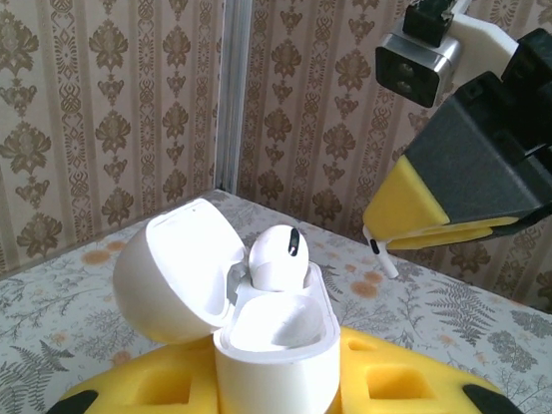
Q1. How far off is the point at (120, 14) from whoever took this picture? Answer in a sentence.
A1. Looking through the camera, the point at (120, 14) is about 58.1 centimetres away.

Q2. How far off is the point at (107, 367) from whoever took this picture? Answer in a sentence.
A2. Looking through the camera, the point at (107, 367) is about 41.1 centimetres away.

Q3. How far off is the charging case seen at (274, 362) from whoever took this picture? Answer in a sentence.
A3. Looking through the camera, the charging case seen at (274, 362) is about 5.5 centimetres away.

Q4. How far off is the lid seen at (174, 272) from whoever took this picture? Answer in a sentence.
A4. Looking through the camera, the lid seen at (174, 272) is about 5.9 centimetres away.

